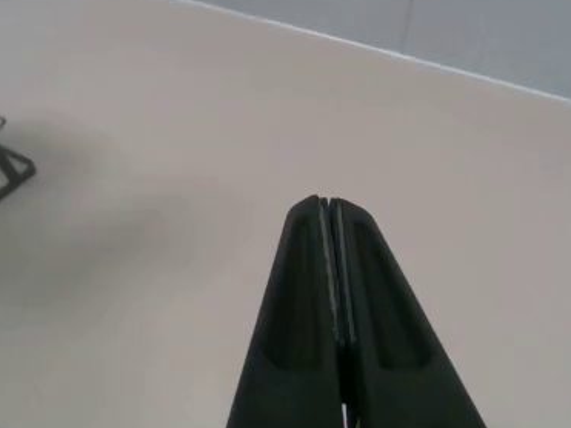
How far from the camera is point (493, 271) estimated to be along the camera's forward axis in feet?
1.578

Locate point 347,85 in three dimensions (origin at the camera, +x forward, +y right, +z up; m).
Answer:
(0.632, 0.077, 0.161)

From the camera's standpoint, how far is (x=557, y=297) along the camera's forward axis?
0.465m

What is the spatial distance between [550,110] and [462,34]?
13.5 cm

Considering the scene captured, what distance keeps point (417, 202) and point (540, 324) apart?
0.542ft

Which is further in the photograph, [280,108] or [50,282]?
[280,108]

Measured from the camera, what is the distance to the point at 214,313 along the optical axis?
43.9 centimetres

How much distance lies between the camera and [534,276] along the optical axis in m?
0.478

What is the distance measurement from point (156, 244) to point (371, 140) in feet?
0.881

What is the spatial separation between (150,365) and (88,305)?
84 mm

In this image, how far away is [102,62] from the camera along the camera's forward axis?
68.1 cm

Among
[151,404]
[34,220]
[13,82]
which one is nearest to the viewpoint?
[151,404]

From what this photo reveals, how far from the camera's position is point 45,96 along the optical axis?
0.649 m

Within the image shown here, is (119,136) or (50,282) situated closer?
(50,282)

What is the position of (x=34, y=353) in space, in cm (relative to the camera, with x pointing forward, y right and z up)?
(39.8, -20.0, -11.1)

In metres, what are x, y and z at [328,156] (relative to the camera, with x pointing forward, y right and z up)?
(0.570, 0.049, 0.065)

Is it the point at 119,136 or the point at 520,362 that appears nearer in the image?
the point at 520,362

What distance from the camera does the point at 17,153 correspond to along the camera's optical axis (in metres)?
0.572

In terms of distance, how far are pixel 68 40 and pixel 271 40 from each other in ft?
0.932

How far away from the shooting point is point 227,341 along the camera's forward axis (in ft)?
1.376

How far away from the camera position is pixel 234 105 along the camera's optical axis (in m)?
0.621

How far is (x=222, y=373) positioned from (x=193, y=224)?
0.569 feet

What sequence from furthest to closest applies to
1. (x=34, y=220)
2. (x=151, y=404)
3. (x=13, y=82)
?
1. (x=13, y=82)
2. (x=34, y=220)
3. (x=151, y=404)
